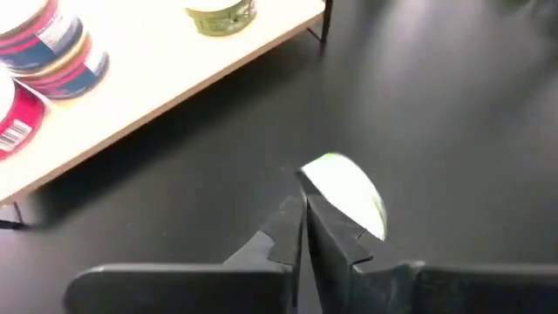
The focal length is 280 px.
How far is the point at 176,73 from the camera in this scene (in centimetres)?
29.0

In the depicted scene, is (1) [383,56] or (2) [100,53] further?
(1) [383,56]

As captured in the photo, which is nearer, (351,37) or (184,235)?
(184,235)

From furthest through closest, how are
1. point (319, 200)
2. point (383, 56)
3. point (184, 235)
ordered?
point (383, 56) → point (184, 235) → point (319, 200)

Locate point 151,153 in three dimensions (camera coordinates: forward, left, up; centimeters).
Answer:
(30.4, 14.0, 0.7)

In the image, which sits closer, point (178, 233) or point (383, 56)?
point (178, 233)

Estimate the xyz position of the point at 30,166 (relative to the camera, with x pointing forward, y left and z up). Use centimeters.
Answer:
(26.0, 23.3, -0.6)

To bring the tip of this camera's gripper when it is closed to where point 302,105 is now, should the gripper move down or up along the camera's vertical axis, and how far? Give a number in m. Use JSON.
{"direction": "up", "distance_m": 0.080}

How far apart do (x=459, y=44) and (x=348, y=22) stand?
136 mm

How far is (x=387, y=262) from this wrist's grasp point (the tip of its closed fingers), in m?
0.052

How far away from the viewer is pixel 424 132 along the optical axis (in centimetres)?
29.7

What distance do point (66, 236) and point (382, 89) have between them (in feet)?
1.194

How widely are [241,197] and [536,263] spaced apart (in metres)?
0.272

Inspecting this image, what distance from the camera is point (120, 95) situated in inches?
11.13

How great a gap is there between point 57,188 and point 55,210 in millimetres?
23

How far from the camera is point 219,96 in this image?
1.071 ft

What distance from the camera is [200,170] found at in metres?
0.294

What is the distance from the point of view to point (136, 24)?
1.040ft

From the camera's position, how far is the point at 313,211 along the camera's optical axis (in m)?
0.089

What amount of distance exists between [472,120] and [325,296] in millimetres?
304

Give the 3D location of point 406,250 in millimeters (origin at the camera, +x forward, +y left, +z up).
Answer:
(255, -114, -83)

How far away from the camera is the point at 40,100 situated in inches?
10.82

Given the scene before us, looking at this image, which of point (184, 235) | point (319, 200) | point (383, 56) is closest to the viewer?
point (319, 200)

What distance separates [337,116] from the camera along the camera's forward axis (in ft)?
1.012

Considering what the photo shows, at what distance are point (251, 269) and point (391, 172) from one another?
273 mm

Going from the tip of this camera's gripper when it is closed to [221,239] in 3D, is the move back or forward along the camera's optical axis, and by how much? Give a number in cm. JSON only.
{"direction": "forward", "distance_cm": 15.8}

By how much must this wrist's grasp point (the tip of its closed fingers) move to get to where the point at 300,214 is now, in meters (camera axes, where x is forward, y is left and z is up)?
(-0.023, 0.004, 0.002)
